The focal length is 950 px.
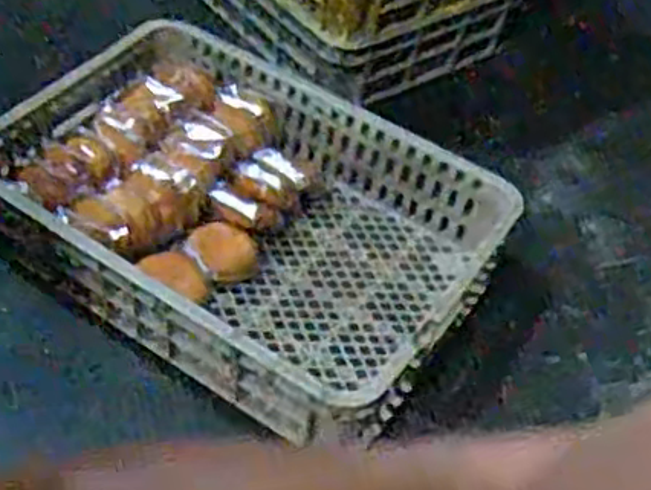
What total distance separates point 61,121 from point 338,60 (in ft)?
1.400

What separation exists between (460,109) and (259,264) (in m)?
0.611

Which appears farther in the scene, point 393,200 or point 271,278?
point 393,200

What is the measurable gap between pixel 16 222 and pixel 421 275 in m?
0.518

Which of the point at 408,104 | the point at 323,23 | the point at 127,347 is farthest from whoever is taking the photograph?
the point at 408,104

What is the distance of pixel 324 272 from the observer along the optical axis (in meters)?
1.247

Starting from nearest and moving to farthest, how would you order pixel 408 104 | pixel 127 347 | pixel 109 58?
1. pixel 127 347
2. pixel 109 58
3. pixel 408 104

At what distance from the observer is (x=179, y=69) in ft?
4.332

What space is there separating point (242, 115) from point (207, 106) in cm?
5.1

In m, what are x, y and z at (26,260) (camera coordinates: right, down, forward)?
(-0.357, 0.018, 1.123)

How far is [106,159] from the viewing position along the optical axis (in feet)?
4.133

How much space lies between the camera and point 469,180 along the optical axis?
49.07 inches

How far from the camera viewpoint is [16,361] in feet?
3.811

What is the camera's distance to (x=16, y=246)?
111.8 centimetres

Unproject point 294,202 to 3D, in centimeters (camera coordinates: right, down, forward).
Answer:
(-4.2, -5.7, 127.1)

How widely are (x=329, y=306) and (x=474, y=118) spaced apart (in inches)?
23.87

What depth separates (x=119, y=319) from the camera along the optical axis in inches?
43.92

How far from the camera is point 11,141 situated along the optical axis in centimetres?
116.4

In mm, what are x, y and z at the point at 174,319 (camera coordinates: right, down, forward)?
(-169, 84, 1062)

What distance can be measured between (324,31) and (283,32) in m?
0.078

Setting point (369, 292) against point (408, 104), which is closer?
point (369, 292)

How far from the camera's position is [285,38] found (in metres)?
1.475

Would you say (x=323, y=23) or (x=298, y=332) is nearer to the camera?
(x=298, y=332)
